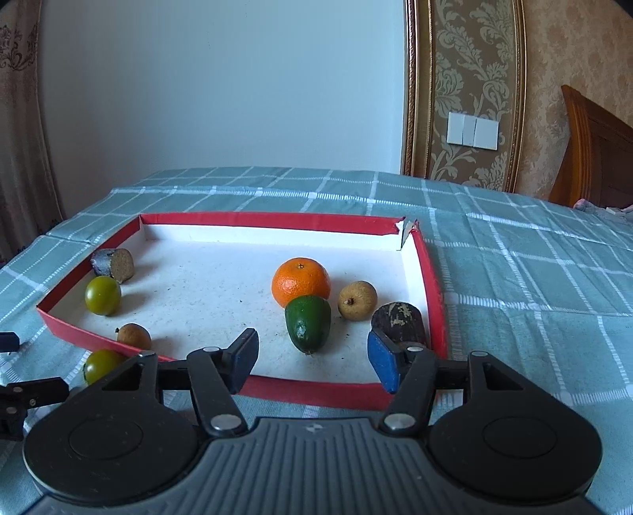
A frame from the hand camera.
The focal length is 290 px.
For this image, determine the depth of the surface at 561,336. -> 187 mm
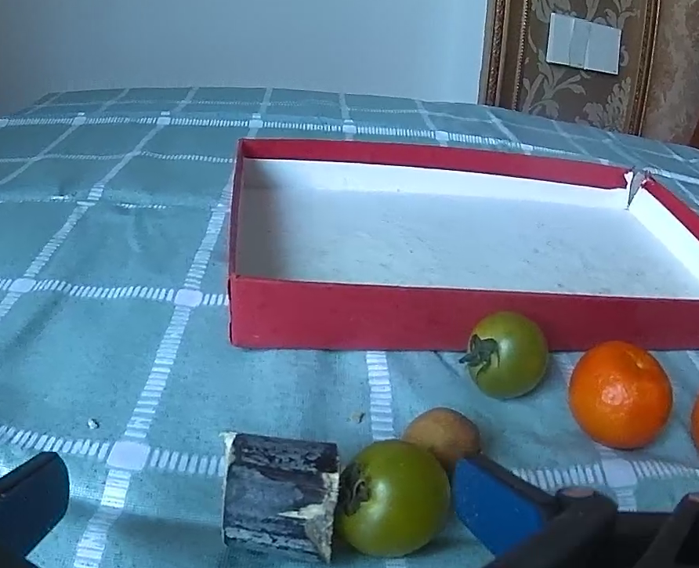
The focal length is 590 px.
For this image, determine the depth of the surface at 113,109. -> 597 mm
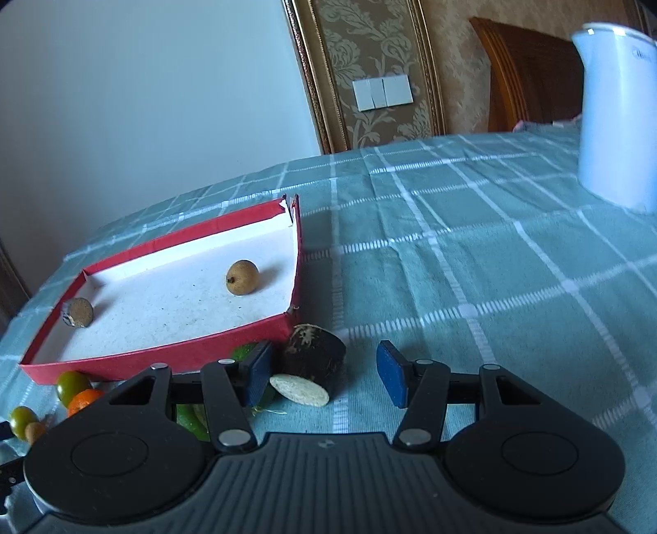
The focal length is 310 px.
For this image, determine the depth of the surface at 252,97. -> 746 mm
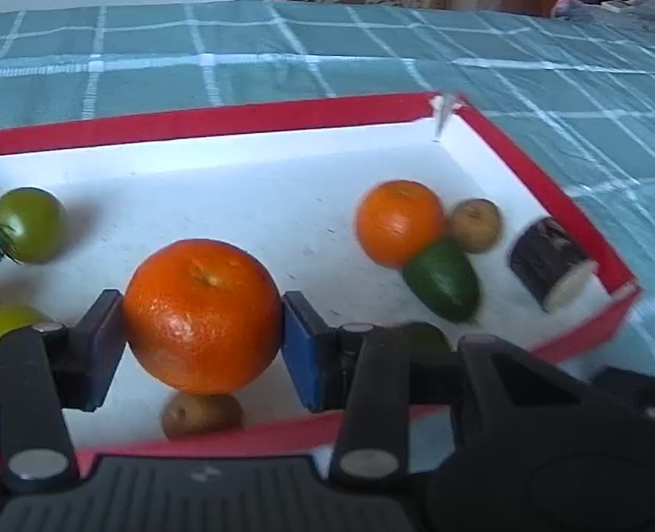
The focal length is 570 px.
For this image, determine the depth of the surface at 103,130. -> 277 mm
